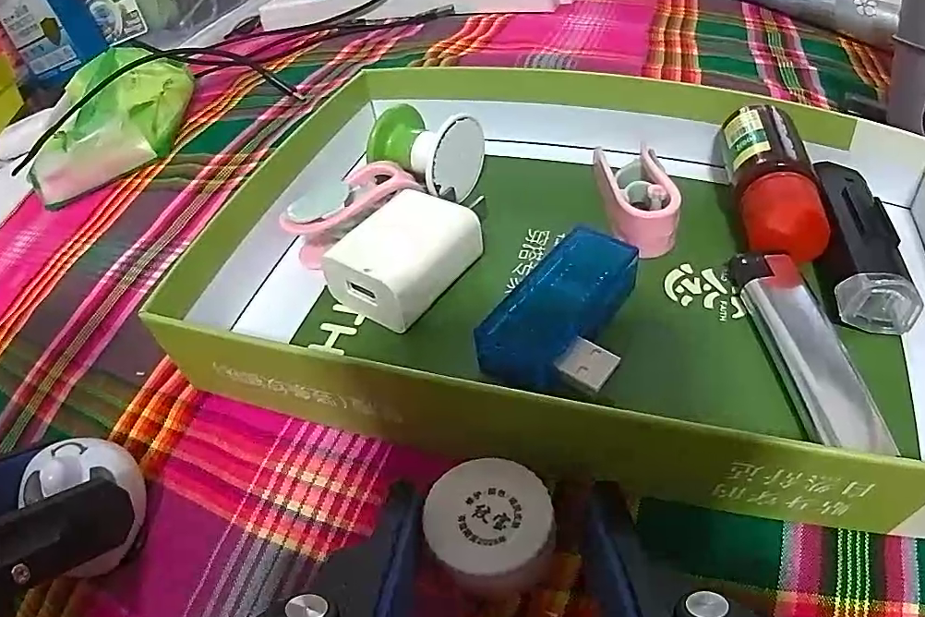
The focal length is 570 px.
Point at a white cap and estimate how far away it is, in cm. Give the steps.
Pixel: (490, 526)
Endpoints: (488, 457), (488, 593)
Size in the image = 593 - 457 = 136 px
Real size ~ 2.8 cm
Distance = focal length * real size / size in the image = 570 * 2.8 / 136 = 11.7 cm
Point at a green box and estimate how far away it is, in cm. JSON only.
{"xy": [595, 426], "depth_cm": 10.6}
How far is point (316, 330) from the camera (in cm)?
16.8
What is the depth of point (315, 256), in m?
0.186
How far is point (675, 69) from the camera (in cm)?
25.2
